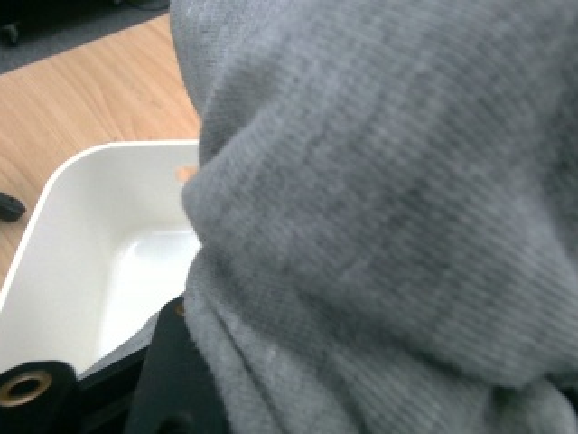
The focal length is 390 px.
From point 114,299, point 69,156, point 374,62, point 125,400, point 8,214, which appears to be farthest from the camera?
point 69,156

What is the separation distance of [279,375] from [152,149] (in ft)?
0.720

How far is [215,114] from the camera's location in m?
0.067

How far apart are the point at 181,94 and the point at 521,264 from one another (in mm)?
418

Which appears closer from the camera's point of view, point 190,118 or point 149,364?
point 149,364

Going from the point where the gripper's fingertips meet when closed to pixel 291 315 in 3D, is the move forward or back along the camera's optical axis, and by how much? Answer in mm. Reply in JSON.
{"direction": "back", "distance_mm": 49}

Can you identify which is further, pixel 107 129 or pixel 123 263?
pixel 107 129

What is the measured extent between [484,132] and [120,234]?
307 mm

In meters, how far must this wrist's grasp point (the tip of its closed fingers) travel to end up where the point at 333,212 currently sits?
0.060

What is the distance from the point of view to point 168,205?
0.994ft

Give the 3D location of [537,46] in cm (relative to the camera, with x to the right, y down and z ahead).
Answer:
(2.9, -2.0, 4.3)

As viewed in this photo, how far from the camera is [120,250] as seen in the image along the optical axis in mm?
316

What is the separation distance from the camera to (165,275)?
0.307 m

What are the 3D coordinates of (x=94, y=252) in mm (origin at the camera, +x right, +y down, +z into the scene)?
(-136, 25, 286)

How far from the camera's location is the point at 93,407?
71mm

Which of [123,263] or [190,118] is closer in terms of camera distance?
[123,263]

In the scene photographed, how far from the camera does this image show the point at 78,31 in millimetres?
1418

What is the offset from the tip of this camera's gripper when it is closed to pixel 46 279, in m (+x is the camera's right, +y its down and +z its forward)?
(-0.152, 0.028, 0.116)

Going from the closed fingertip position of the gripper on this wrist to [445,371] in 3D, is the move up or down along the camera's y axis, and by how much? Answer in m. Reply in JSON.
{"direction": "down", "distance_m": 0.016}

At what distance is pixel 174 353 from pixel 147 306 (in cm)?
24.2

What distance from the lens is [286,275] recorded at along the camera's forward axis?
6.0 centimetres

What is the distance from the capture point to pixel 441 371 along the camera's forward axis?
5.6cm

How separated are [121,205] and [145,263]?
5.0cm

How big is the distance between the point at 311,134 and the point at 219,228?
24mm

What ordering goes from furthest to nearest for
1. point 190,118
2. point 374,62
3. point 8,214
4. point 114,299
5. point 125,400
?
point 190,118 > point 8,214 > point 114,299 > point 125,400 > point 374,62

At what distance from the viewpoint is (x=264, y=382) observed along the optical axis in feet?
0.208

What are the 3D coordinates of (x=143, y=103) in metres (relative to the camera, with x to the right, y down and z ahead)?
(-0.146, -0.114, 0.408)
